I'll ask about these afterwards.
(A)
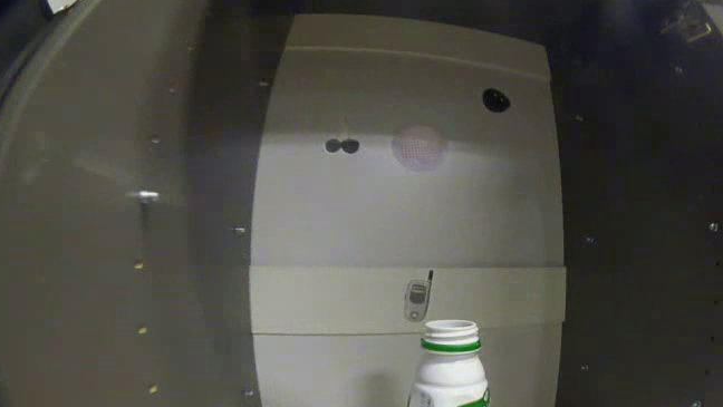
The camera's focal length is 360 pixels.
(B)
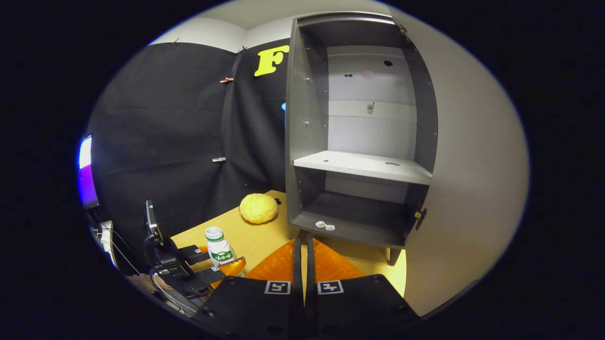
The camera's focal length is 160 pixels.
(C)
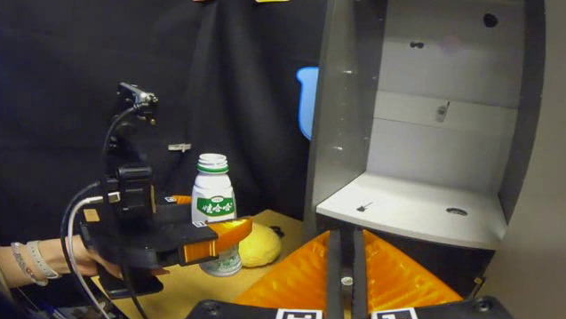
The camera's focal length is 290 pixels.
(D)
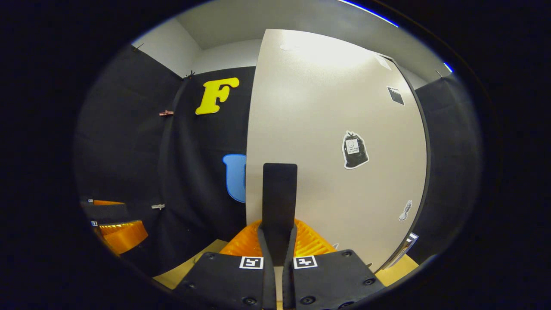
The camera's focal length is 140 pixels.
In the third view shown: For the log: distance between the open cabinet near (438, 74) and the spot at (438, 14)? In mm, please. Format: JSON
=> {"answer_mm": 181}
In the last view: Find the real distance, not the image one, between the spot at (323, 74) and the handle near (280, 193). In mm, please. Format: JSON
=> {"answer_mm": 228}
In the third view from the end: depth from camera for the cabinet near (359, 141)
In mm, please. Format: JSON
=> {"answer_mm": 525}
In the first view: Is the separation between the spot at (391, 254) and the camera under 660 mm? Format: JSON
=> {"answer": true}
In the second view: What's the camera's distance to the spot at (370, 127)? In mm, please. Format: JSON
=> {"answer_mm": 496}
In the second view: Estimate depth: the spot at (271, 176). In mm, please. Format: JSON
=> {"answer_mm": 947}
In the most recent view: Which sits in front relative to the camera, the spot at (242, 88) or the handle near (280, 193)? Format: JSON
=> {"answer": "handle near (280, 193)"}
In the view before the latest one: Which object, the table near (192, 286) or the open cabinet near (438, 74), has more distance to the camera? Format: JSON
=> {"answer": "table"}
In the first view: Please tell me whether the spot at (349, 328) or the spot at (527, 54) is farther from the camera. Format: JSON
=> {"answer": "spot at (527, 54)"}
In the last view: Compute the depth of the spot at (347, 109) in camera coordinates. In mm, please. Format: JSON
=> {"answer_mm": 185}
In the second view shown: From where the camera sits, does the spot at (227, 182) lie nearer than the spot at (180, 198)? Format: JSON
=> {"answer": false}
